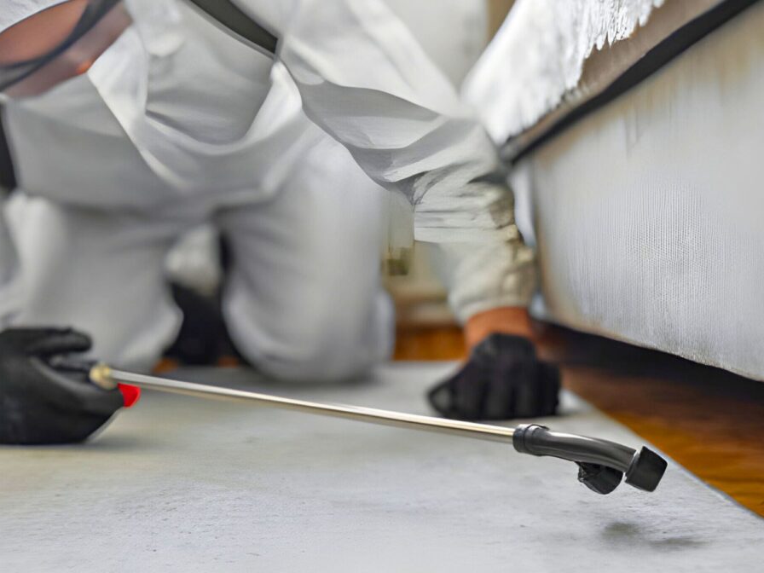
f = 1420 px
Q1. Which object lies further away from the lens, the black glove at (18, 390) or the extension lance? Answer in a sentence.
A1. In this photo, of the black glove at (18, 390) and the extension lance, the more distant one is the black glove.

Q2. How much distance separates the camera from the surface at (39, 30)? Answer in a sentence.
A2. From where the picture was taken, the surface at (39, 30) is about 31.9 inches away.

Q3. Report the depth value at the surface at (298, 368). Answer in a sentence.
A3. Seen from the camera, the surface at (298, 368) lies at a depth of 50.9 inches.

Q4. Not the pixel distance, the real one: how far is the black glove at (18, 390) from the extension lance at (523, 436)? Answer in a sentence.
A4. The black glove at (18, 390) and the extension lance at (523, 436) sit about 14.1 inches from each other.

Q5. What is the distance between the camera and the surface at (734, 159)? Answer in a sentence.
A5. The distance between the camera and the surface at (734, 159) comes out to 28.3 inches.

Q6. Camera-to-surface at (723, 210) range? Answer in a sentence.
A6. From where the picture was taken, the surface at (723, 210) is about 28.7 inches away.

